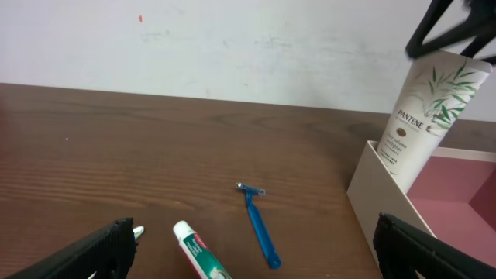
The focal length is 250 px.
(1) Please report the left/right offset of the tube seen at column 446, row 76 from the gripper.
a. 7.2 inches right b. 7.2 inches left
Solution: a
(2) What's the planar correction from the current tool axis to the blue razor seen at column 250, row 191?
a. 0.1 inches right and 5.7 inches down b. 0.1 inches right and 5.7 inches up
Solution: a
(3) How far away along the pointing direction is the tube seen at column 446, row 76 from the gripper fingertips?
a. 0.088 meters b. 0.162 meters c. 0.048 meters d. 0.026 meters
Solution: b
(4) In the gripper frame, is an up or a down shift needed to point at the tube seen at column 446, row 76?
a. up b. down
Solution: a
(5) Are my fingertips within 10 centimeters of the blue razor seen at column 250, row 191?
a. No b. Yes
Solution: a
